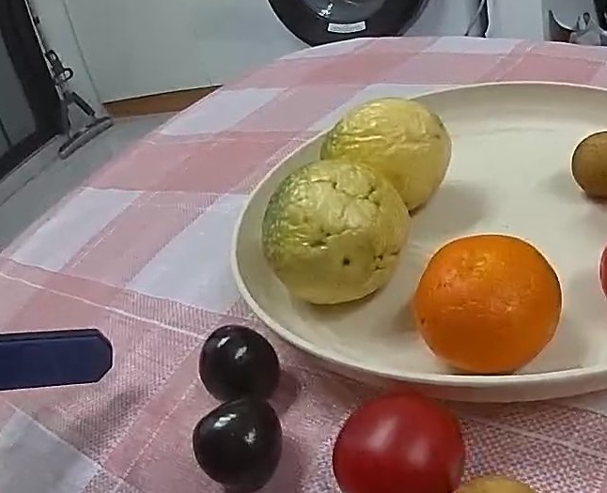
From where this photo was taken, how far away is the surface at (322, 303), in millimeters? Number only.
182
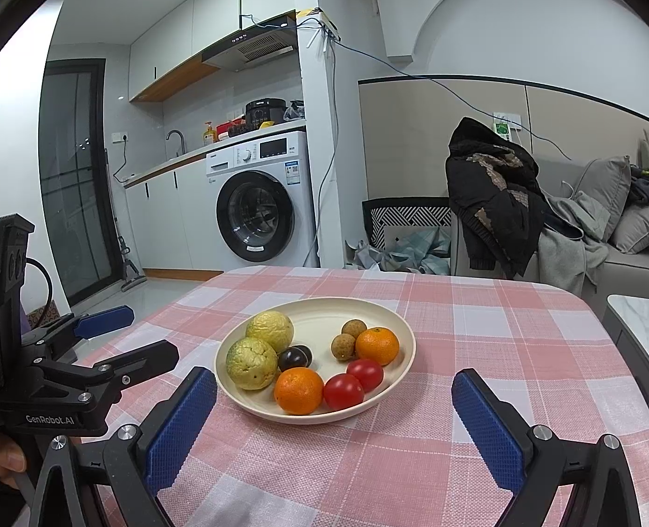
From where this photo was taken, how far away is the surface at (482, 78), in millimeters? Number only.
1210
